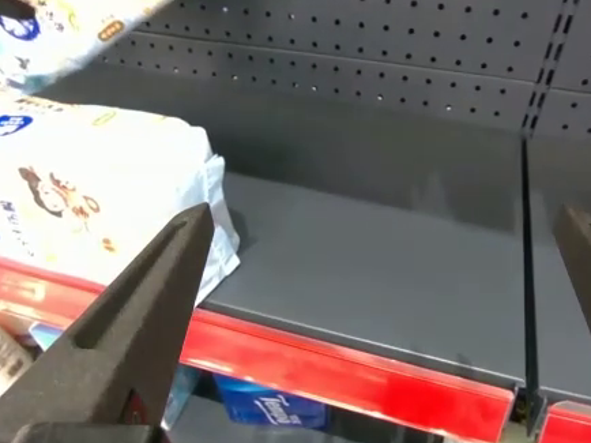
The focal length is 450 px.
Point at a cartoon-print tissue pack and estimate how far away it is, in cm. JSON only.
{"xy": [53, 181], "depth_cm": 24.7}
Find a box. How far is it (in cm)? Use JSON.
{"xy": [259, 405], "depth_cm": 65.0}
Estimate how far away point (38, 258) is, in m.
0.29
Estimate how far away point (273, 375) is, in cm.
30.7
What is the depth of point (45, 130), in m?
0.26
